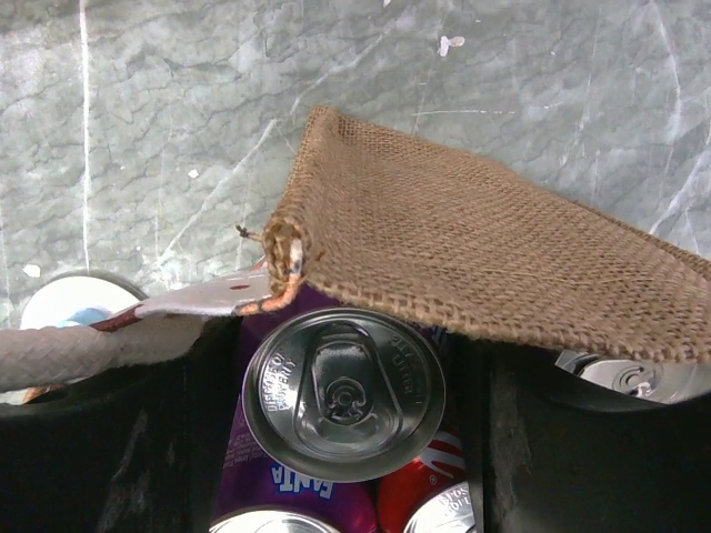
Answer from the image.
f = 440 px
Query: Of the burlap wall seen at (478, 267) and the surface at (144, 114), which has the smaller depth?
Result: The burlap wall seen at (478, 267)
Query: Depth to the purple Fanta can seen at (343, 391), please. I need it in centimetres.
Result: 11.4cm
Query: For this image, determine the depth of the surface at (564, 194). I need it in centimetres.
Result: 21.8cm
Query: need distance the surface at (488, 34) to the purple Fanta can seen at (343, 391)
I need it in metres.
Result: 0.168m
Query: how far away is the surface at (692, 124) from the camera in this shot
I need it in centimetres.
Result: 21.0cm
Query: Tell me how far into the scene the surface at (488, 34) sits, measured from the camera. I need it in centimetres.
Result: 19.3cm
